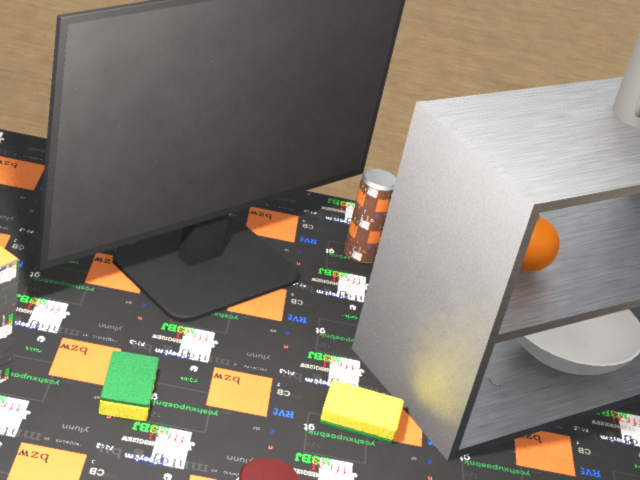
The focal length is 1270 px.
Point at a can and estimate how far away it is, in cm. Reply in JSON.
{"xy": [369, 215], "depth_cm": 179.0}
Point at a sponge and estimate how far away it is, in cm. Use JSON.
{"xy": [128, 385], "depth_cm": 148.9}
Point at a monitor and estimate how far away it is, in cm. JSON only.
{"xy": [204, 134], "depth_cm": 159.9}
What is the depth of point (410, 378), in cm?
156.8
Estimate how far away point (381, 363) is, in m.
1.618
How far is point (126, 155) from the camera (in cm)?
152.7
